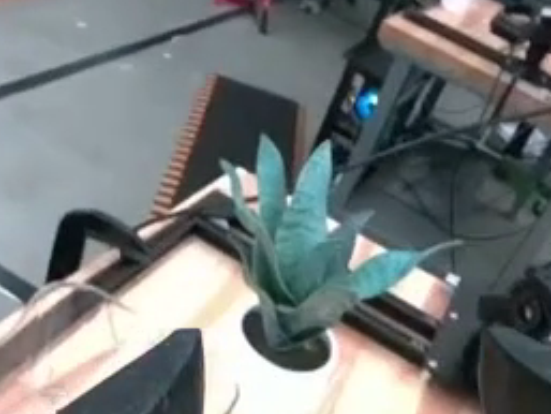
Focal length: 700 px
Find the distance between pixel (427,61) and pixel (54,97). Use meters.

1.58 metres

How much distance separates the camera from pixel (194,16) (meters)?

4.32 metres

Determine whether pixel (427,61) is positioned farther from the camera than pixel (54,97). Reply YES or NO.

NO

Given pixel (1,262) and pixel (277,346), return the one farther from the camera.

pixel (1,262)

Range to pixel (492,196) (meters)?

3.25 metres

